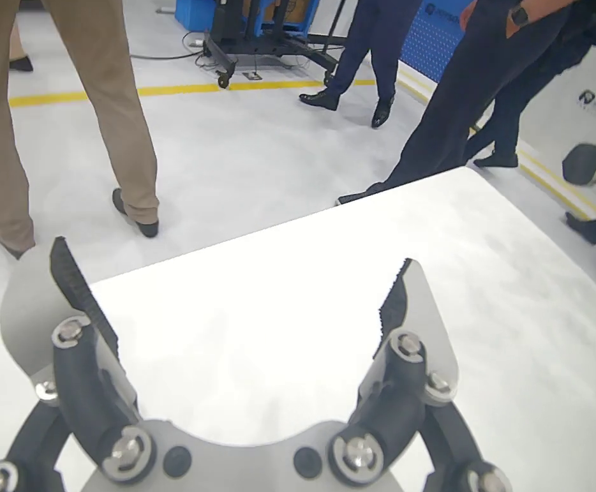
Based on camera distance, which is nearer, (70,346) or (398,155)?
(70,346)

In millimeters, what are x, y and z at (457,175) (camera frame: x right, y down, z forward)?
(349, -156, 724)

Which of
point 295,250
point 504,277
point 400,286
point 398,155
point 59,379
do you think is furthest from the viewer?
point 398,155

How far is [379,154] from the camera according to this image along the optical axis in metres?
2.039

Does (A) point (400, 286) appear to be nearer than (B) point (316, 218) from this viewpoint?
Yes

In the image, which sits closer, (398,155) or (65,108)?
(65,108)

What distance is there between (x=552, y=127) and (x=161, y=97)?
2.823 meters

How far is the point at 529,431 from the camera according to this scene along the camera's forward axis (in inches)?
14.74

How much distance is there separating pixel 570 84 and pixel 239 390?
3135 mm

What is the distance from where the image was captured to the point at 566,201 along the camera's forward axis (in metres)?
2.543

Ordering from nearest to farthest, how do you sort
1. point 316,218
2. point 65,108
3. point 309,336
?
1. point 309,336
2. point 316,218
3. point 65,108

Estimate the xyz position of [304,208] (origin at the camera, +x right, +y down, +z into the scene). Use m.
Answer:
(0.029, -0.172, 1.448)

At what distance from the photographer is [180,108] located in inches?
64.44

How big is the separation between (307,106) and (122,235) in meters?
1.643

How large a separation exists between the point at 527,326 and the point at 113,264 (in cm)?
104.1

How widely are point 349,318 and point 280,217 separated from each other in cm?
101.3

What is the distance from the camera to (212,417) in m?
0.242

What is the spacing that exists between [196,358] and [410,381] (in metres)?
0.233

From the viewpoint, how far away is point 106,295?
0.266 m

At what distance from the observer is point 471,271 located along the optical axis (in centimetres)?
52.0

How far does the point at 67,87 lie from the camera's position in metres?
1.419

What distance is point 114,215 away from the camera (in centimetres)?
104.4

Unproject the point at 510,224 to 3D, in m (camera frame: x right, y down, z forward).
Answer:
(0.421, -0.042, 0.666)
